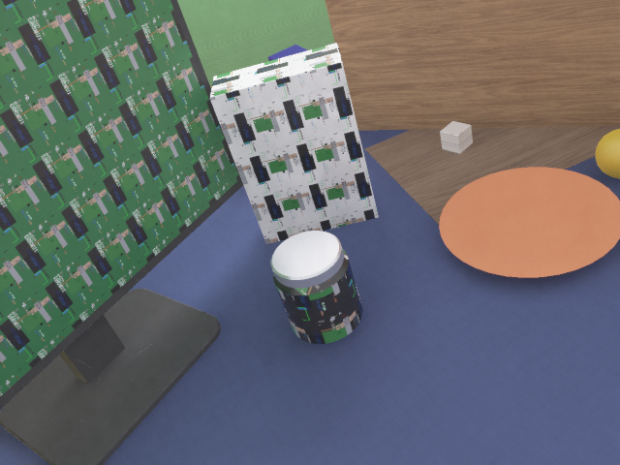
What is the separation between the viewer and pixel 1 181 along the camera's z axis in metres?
0.537

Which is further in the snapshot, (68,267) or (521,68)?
(521,68)

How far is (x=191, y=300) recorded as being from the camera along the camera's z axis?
0.747 m

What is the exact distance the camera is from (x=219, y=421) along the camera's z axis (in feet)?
1.949

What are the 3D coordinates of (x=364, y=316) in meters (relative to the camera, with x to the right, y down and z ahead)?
(0.059, 0.090, 0.654)

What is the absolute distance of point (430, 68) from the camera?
85.1cm

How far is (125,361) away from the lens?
679 millimetres

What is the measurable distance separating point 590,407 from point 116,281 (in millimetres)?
476

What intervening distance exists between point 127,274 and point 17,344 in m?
0.131

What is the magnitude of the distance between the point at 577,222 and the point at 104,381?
0.550 metres

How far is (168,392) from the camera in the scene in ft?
2.091

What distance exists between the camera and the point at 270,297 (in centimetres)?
71.5

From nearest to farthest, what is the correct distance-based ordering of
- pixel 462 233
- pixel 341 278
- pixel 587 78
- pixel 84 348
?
pixel 341 278
pixel 84 348
pixel 462 233
pixel 587 78

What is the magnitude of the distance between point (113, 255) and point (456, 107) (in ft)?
1.704

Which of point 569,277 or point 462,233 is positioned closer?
point 569,277

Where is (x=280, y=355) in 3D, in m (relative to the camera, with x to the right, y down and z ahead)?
(-0.031, 0.129, 0.641)

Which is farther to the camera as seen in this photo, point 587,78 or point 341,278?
point 587,78

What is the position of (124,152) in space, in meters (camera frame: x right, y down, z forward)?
(-0.192, -0.083, 0.631)

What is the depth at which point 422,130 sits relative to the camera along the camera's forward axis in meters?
0.918

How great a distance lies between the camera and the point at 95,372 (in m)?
0.670

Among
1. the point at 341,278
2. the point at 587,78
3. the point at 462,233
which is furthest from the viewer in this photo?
the point at 587,78

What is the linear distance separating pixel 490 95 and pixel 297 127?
31.0 centimetres

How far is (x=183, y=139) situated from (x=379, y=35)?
334 mm
